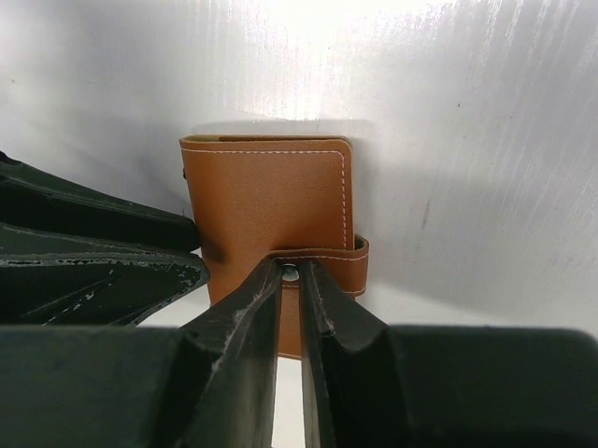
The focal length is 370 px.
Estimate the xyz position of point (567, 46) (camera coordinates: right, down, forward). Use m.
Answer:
(0.085, -0.056, 0.115)

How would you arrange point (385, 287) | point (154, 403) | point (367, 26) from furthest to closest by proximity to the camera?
point (385, 287)
point (367, 26)
point (154, 403)

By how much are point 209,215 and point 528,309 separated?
14.4 cm

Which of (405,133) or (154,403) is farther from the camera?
(405,133)

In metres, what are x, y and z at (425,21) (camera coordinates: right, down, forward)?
(0.043, -0.068, 0.123)

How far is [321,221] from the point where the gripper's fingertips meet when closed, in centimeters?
2.2

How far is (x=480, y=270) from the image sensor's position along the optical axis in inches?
6.04

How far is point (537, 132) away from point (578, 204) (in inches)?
1.25

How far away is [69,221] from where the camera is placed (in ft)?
0.485

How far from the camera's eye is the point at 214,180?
0.155 m

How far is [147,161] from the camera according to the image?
7.21 inches

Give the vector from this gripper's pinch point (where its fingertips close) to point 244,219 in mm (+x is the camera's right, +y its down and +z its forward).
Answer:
(-21, -20, 10)

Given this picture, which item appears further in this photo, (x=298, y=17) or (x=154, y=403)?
(x=298, y=17)

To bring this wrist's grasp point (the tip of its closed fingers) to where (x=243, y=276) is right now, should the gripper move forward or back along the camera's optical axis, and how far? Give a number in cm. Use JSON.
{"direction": "forward", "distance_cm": 2.4}

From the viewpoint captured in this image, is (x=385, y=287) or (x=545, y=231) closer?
(x=545, y=231)

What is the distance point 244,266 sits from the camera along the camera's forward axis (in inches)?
6.70

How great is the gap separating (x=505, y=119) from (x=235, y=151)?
0.100m

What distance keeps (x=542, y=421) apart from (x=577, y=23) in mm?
132

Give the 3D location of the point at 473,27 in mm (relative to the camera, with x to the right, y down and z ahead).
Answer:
(58, -65, 120)

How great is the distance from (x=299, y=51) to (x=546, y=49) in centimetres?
8.3

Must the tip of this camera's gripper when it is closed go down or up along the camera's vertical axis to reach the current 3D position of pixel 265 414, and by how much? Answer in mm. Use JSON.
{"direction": "down", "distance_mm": 27}

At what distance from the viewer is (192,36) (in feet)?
0.492

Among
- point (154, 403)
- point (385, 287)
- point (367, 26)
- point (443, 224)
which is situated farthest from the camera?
point (385, 287)

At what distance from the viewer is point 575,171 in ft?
0.421

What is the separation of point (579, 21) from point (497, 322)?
117mm

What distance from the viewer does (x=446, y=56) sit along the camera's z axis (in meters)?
0.126

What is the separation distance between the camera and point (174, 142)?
6.84 inches
